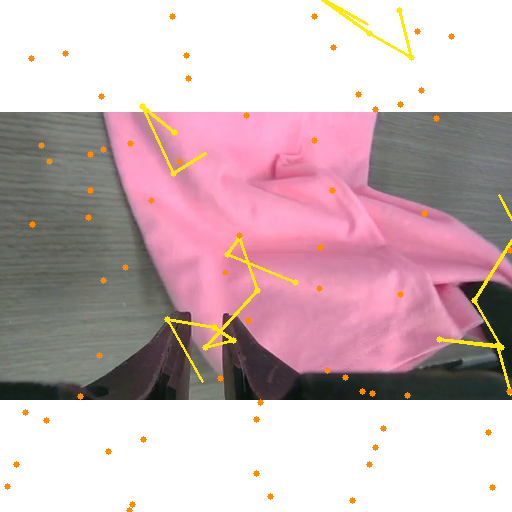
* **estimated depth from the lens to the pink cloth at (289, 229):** 21.4 centimetres
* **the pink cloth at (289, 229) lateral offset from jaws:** 4.7 centimetres to the right
